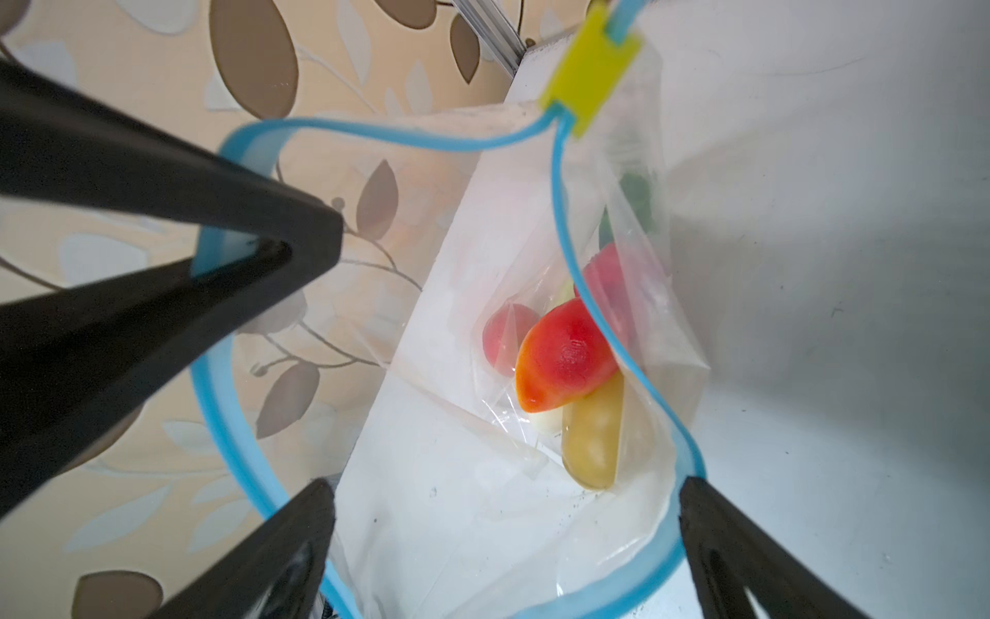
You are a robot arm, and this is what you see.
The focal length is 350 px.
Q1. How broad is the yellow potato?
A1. 1.5 inches.

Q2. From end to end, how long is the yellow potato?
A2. 2.4 inches.

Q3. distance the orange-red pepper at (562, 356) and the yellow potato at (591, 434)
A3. 2.0 inches.

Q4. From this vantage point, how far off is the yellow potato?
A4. 8.3 inches.

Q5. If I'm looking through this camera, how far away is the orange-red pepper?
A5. 8.1 inches.

